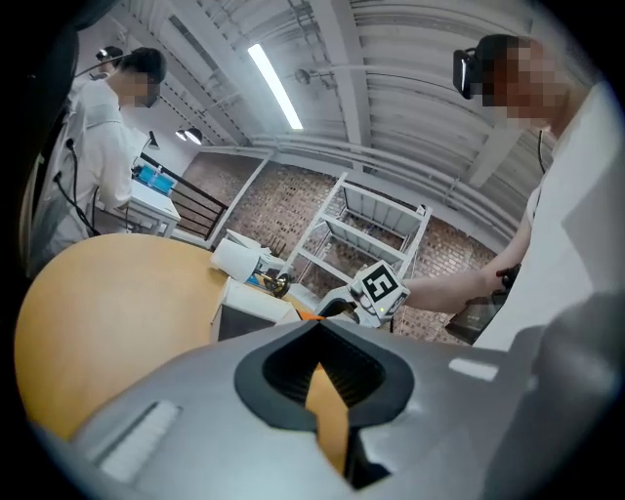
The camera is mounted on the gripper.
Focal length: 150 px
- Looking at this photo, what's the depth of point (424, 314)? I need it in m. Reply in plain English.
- That's 1.39 metres.
